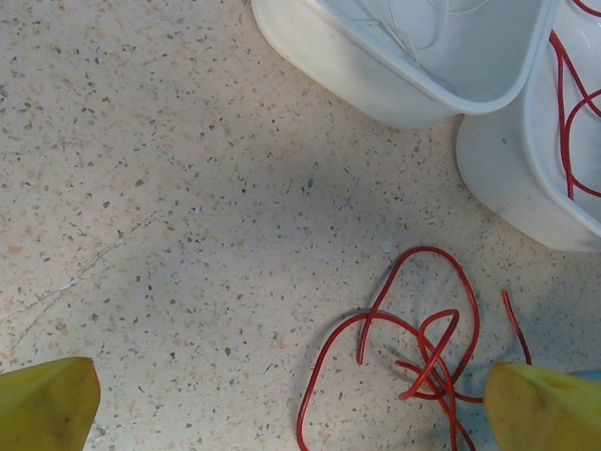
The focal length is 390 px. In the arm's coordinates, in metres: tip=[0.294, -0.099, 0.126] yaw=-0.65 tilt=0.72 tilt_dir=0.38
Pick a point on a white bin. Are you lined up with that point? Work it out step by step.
White bin: at (478, 65)
Going straight down, the gripper lands at: (197, 331)
Offset right in the picture ≈ 0.163 m
Offset up in the picture ≈ 0.162 m
Picture right, in the arm's axes = (cos(yaw), sin(yaw)) = (cos(-0.65), sin(-0.65)) = (0.796, -0.605)
Picture up, in the arm's axes = (-sin(yaw), cos(yaw)) = (0.605, 0.796)
Move = offset right · picture right + offset up · picture up = 0.163 · (0.796, -0.605) + 0.162 · (0.605, 0.796) = (0.228, 0.030) m
Target = tip + move = (0.294, -0.099) + (0.228, 0.030) = (0.522, -0.069) m
Length of the move = √(0.228² + 0.030²) = 0.230 m
Lined up (within 0.02 m)? 0.230 ≥ 0.02, so no
